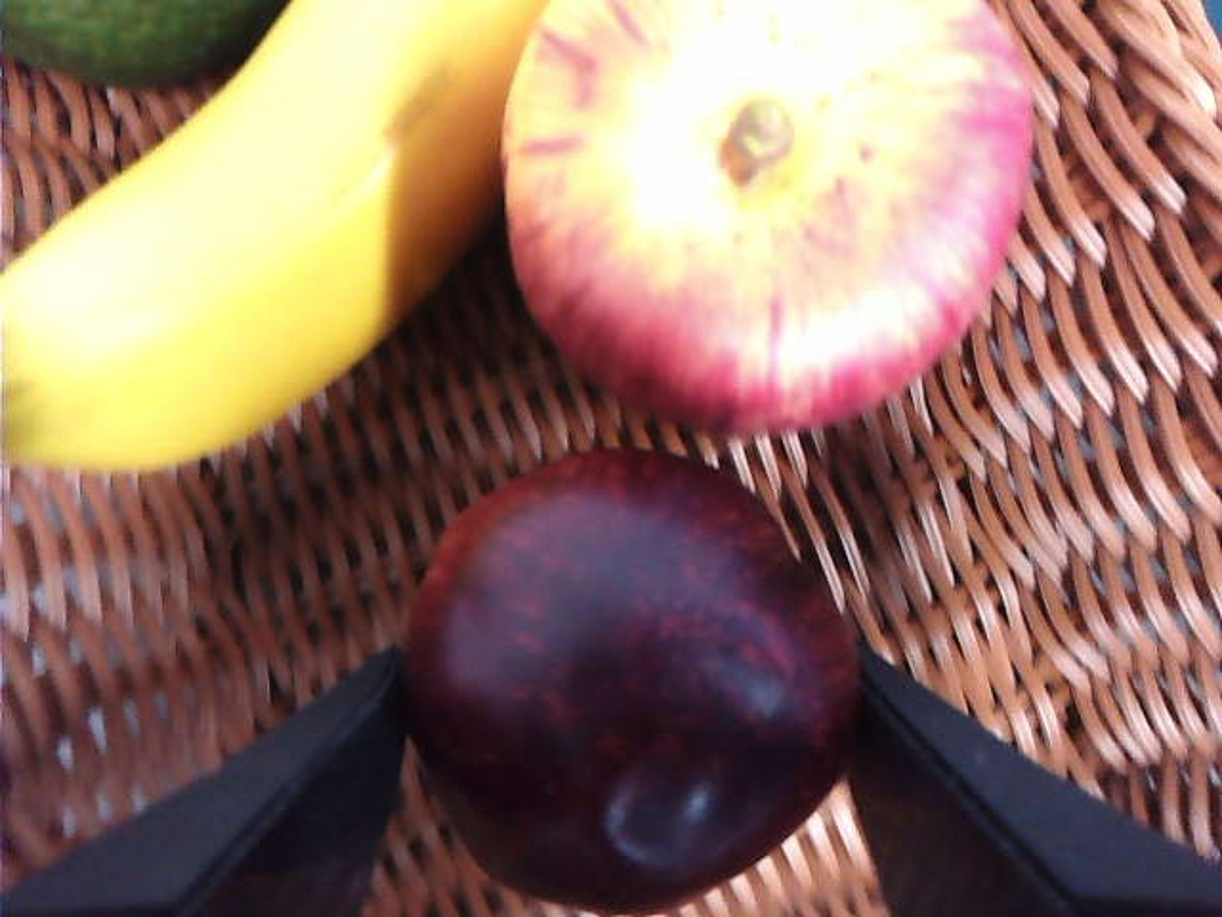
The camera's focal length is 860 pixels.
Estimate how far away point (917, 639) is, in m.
0.158
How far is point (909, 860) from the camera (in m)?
0.096
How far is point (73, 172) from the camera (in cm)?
15.5
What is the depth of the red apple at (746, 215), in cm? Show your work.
Physical size ~ 6.0 cm
Edge pixels: (508, 215), (1018, 215)
Size in the image = 1018 - 508 = 510 px
Distance = focal length * physical size / size in the image = 860 * 6.0 / 510 = 10.1 cm
